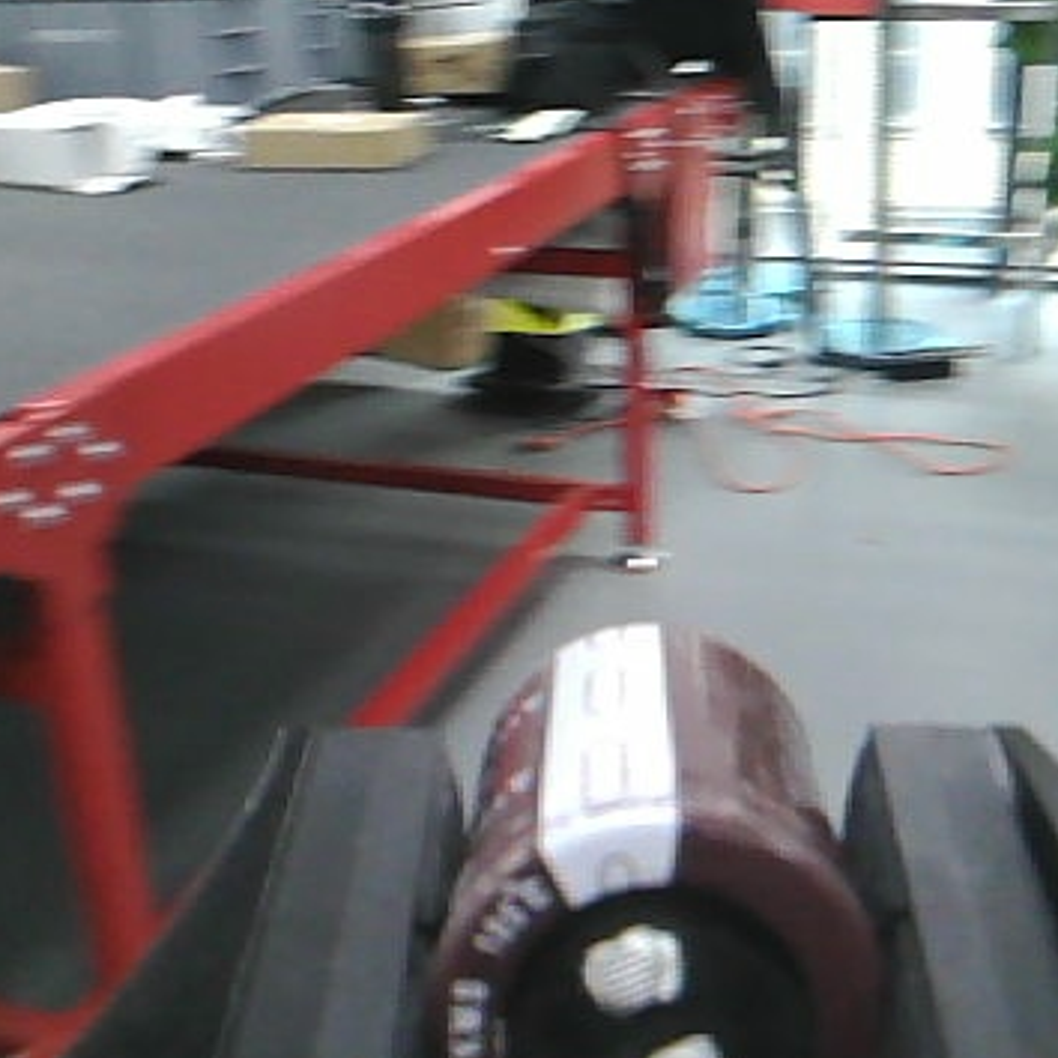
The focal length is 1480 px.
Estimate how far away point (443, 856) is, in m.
0.103
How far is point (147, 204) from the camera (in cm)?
162.7
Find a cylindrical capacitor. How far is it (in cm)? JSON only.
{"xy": [653, 913], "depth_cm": 9.5}
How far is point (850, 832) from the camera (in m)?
0.110
